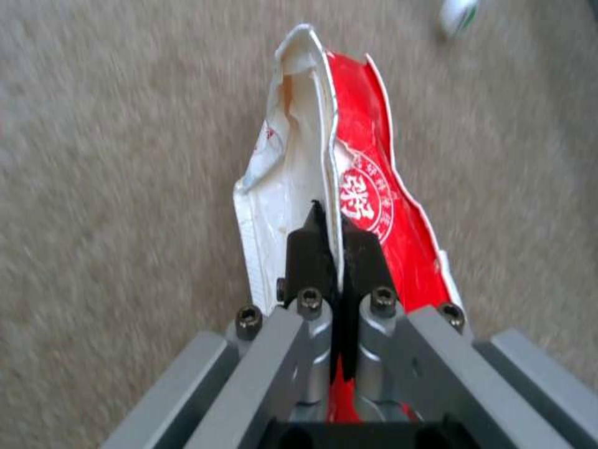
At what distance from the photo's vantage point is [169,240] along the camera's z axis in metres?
0.165

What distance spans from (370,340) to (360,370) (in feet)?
0.037

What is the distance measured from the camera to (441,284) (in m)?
0.148

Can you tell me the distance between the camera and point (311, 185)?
0.479 ft

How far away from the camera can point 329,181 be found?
0.387 feet

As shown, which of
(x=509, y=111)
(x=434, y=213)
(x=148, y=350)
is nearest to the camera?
(x=148, y=350)

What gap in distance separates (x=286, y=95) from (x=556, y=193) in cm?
27.4

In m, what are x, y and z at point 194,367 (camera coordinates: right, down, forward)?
(-0.025, 0.025, 0.070)

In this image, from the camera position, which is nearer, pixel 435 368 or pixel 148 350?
pixel 435 368

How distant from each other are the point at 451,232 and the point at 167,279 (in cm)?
19.3

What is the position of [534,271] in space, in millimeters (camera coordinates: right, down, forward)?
(181, 27, 232)

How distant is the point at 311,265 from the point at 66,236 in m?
0.131

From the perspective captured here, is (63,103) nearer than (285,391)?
No

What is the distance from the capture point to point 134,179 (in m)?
0.171

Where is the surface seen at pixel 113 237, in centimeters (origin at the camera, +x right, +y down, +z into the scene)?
(-9.8, 0.5, 15.8)

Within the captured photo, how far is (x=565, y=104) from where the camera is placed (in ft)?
1.106

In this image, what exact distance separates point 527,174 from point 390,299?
0.263 metres

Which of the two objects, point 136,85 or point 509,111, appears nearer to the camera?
point 136,85

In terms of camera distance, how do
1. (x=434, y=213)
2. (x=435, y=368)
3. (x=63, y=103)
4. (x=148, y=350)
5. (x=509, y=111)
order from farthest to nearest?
(x=509, y=111)
(x=434, y=213)
(x=63, y=103)
(x=148, y=350)
(x=435, y=368)

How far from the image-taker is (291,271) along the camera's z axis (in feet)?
0.338

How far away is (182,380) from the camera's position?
2.64 inches

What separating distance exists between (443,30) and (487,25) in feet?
0.304

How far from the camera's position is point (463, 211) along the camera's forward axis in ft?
0.763
